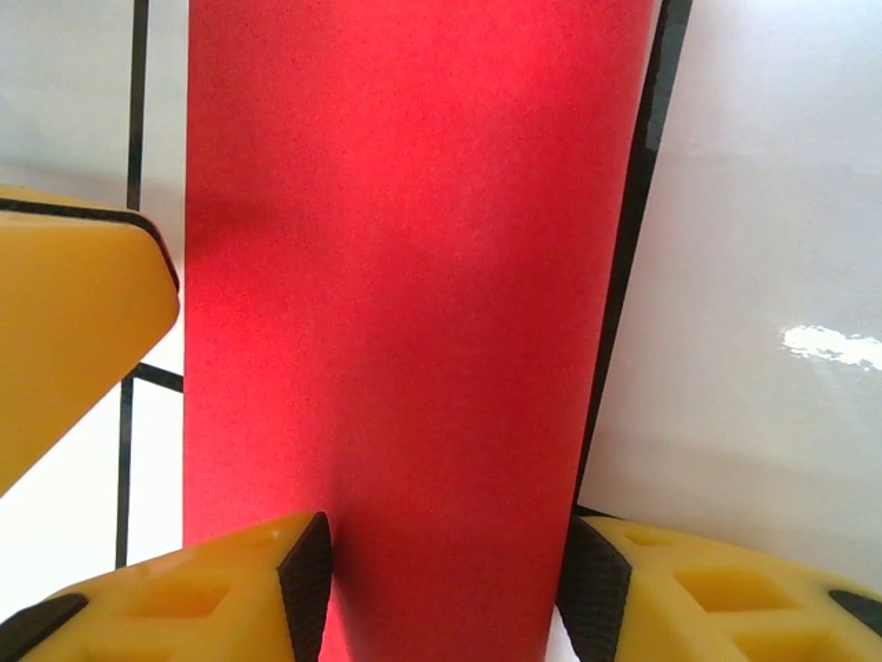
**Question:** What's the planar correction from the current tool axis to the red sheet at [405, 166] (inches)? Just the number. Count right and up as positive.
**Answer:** -0.3, 2.3

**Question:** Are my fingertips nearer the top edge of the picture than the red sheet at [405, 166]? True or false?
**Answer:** false

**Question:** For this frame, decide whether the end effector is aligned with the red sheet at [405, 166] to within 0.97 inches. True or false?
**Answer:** false

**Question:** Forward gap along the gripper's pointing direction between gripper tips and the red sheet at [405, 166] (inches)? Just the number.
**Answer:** 0.6

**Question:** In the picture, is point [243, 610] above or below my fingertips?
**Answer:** below

